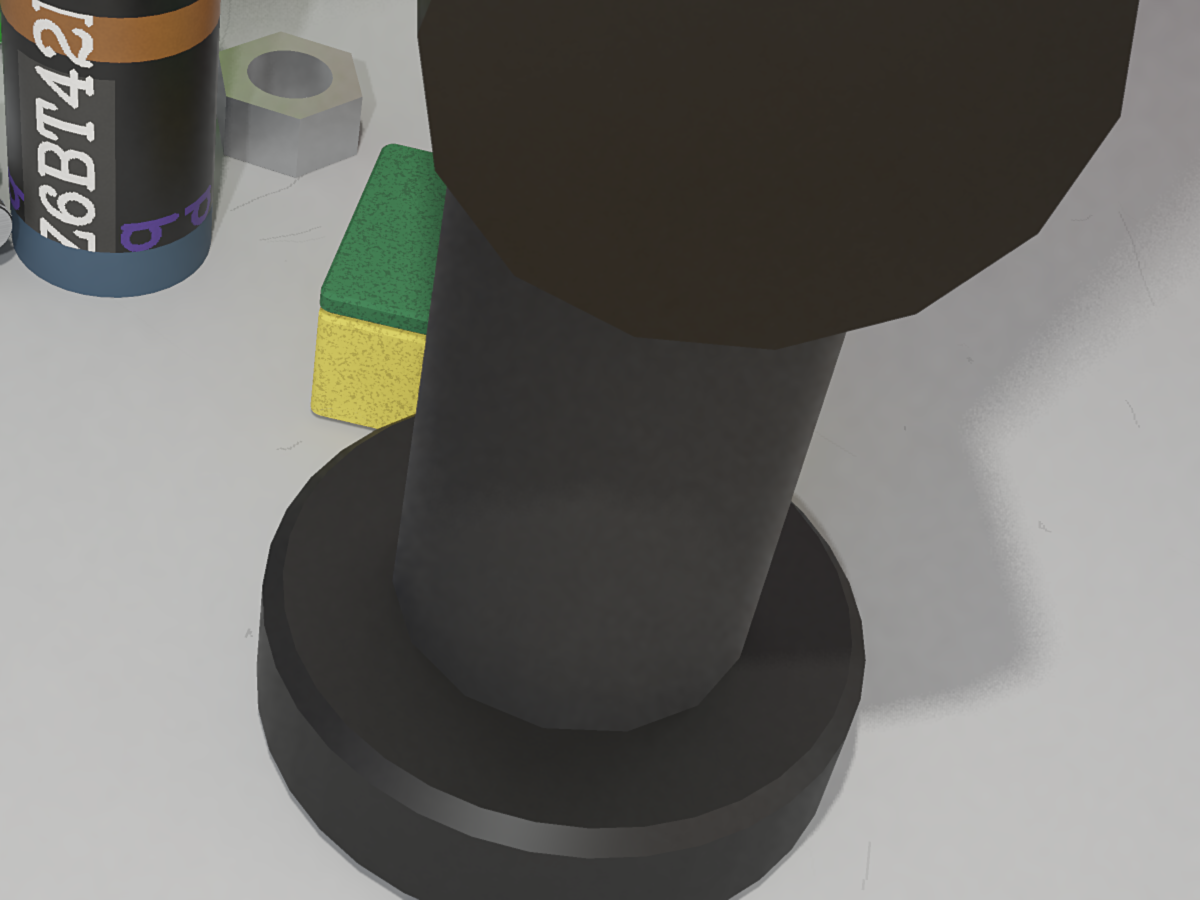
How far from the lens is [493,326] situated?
337 millimetres

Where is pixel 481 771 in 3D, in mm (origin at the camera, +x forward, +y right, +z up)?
(381, -23, -62)

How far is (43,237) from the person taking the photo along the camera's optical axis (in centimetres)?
50.6

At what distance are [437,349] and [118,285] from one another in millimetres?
181

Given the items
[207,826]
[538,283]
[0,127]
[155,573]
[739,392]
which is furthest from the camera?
[0,127]

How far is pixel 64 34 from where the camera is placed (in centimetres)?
46.1

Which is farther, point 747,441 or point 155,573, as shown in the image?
point 155,573

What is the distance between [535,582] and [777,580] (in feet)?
0.27

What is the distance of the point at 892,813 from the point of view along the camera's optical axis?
1.427 feet

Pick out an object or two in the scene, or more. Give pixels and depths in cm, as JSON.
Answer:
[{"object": "nut", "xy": [288, 122], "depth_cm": 55.3}]

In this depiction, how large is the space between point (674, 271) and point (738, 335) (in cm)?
1.7

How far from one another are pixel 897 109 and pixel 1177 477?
28.8cm

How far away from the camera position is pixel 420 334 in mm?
472

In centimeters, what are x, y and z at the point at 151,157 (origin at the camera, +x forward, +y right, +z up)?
(48.9, -11.1, 7.2)

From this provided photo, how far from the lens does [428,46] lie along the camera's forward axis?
0.26m

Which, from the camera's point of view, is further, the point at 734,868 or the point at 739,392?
the point at 734,868

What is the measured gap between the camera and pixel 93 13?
456mm

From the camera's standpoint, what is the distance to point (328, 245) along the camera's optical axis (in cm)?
54.5
